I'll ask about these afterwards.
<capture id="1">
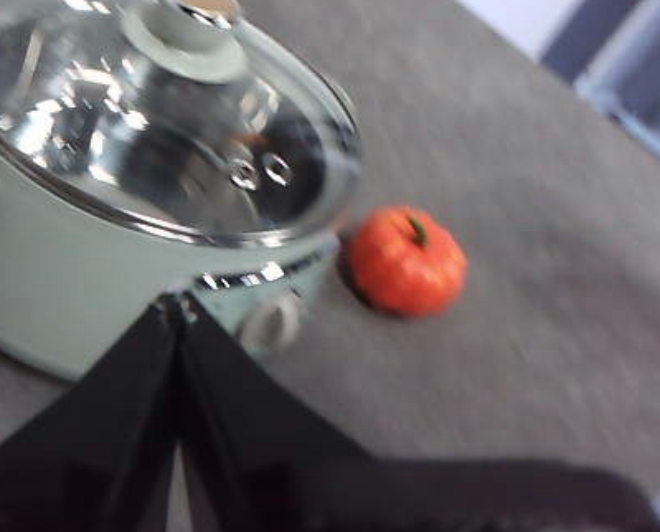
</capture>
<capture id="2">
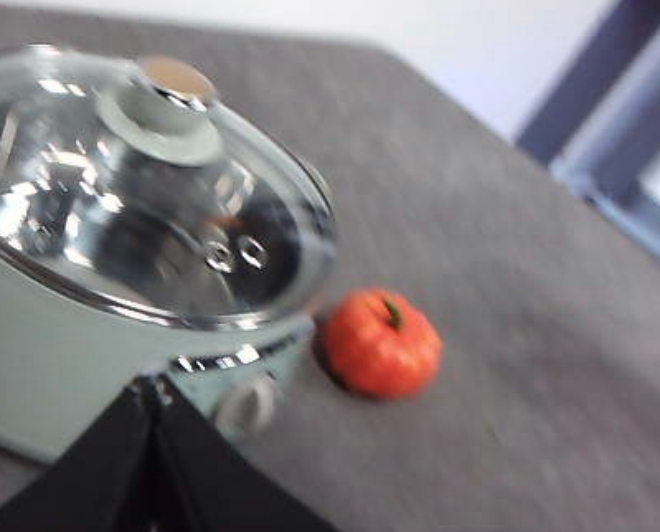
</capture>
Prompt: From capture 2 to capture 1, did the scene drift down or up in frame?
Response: Up

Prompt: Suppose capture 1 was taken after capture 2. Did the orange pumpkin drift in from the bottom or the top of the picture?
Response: The bottom

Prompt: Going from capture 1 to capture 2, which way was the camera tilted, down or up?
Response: Up

